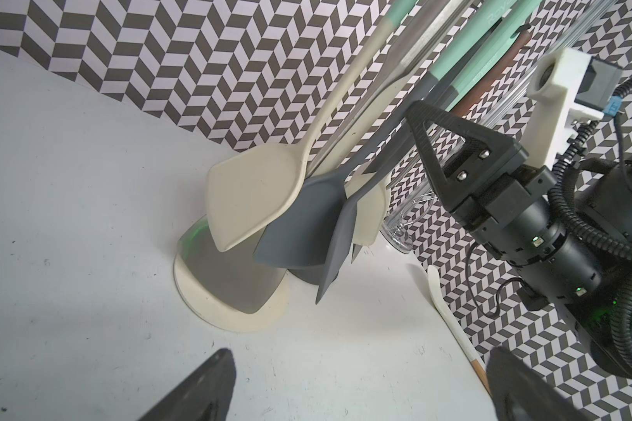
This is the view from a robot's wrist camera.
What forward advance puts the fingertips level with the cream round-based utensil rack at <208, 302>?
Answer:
5.4 inches.
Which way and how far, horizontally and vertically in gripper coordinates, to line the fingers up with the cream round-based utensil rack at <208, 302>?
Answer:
5.8 inches to the left; 4.7 inches down.
